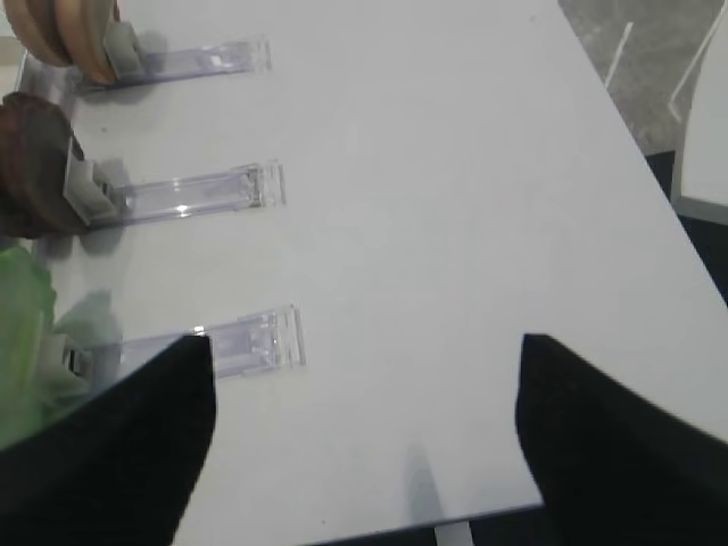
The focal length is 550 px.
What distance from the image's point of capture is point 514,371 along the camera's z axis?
0.337 meters

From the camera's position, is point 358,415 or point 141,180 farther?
point 141,180

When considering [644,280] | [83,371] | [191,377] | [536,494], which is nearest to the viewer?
[191,377]

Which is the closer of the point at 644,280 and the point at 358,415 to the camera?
the point at 358,415

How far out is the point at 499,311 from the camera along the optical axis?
35.8cm

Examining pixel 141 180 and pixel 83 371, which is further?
pixel 141 180

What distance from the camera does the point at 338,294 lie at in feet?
1.209

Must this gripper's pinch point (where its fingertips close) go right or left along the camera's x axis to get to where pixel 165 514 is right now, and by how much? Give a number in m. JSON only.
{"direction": "left", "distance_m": 0.034}

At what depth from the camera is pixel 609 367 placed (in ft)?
1.101

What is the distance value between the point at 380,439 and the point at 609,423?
9.86 inches

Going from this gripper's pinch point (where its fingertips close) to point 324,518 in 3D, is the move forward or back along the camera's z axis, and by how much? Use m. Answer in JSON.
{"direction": "forward", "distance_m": 0.176}

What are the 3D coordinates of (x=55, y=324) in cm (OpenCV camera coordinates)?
(-20.3, 4.5, 36.4)

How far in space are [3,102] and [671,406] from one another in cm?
43.4

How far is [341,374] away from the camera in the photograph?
1.114ft

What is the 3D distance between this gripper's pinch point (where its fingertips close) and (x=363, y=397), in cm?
21.7

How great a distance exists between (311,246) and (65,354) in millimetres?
162

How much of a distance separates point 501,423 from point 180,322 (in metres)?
0.209

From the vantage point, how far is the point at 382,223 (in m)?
0.396

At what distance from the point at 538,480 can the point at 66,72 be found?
516mm

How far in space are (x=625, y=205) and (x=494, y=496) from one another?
0.223 m

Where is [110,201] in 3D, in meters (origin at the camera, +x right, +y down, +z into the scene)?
(-0.181, -0.038, 0.395)

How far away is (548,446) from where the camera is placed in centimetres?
10.5

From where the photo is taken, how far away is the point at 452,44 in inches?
19.35

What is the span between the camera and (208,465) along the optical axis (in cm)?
31.5

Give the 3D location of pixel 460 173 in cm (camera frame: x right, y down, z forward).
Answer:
(7.0, -6.2, 41.7)

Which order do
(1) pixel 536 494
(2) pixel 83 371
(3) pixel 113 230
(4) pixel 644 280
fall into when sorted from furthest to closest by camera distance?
(3) pixel 113 230 → (4) pixel 644 280 → (2) pixel 83 371 → (1) pixel 536 494

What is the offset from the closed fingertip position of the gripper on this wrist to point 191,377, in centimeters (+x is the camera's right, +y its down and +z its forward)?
(-3.3, -0.2, -1.6)
